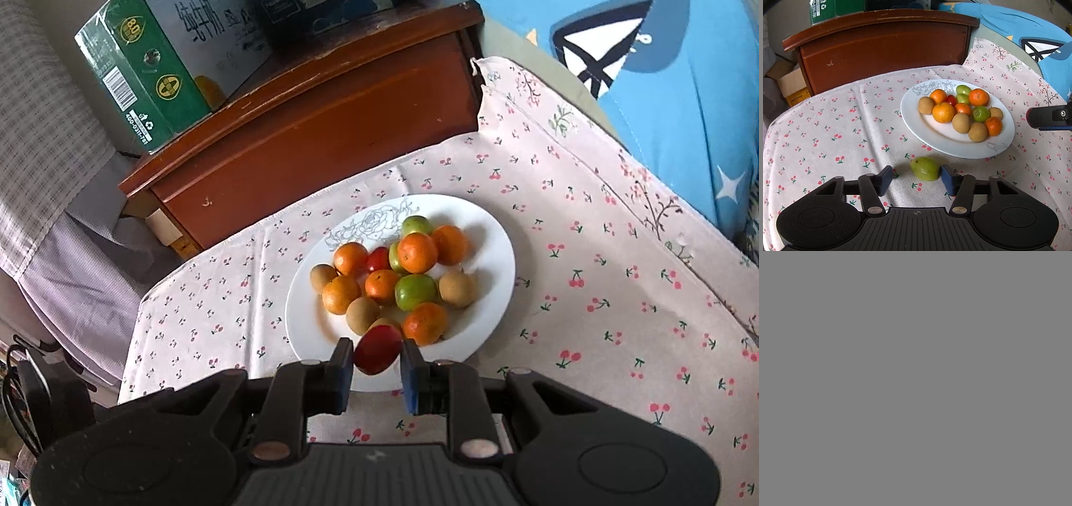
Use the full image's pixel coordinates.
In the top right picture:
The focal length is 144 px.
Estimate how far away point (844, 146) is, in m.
0.192
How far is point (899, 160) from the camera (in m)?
0.182
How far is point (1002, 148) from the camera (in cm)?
18.2
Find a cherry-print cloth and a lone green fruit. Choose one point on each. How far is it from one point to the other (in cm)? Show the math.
Cherry-print cloth: pixel (840, 126), depth ≈ 22.0 cm
Lone green fruit: pixel (925, 168), depth ≈ 15.2 cm
Gap across the image ≈ 14.9 cm
Depth gap = 22.0 - 15.2 = 6.8 cm
Total distance = √(gap across the image² + depth gap²) = √(14.9² + 6.8²) = 16.4 cm
